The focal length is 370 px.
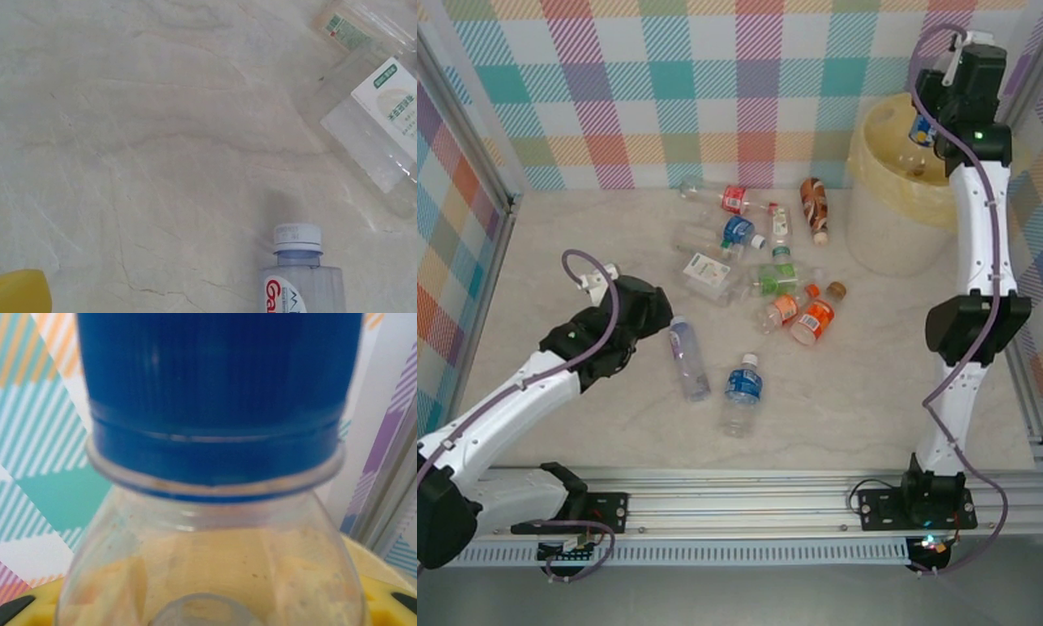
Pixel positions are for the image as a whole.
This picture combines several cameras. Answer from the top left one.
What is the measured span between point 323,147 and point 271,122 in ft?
0.162

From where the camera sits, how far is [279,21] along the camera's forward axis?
351mm

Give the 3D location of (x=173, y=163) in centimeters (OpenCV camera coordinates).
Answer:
(-2.6, 0.5, 28.4)

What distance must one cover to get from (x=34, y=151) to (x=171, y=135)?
99 millimetres

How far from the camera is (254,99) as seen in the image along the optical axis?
0.316 metres

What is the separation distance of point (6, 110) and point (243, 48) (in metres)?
0.198

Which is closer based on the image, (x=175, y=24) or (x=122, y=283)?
(x=122, y=283)

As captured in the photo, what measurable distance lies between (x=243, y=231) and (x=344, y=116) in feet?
0.387

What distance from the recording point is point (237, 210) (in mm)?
279

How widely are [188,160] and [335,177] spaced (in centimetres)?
12.3

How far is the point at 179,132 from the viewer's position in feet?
0.963

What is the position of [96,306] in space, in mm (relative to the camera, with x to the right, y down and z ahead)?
(-71, 96, 242)

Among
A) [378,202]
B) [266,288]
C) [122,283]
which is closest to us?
[266,288]

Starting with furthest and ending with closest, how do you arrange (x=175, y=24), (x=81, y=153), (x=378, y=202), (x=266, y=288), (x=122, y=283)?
1. (x=175, y=24)
2. (x=378, y=202)
3. (x=81, y=153)
4. (x=122, y=283)
5. (x=266, y=288)

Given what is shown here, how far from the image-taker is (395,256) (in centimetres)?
28.8

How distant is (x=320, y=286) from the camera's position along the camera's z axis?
0.724ft

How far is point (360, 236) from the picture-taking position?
289 mm

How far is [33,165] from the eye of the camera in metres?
0.266

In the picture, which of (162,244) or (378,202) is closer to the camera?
(162,244)

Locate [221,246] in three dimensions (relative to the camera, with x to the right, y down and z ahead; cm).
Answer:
(1.0, 6.5, 26.8)

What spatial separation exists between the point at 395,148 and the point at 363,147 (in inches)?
0.98

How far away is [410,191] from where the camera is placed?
0.890 feet

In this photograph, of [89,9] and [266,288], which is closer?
[266,288]
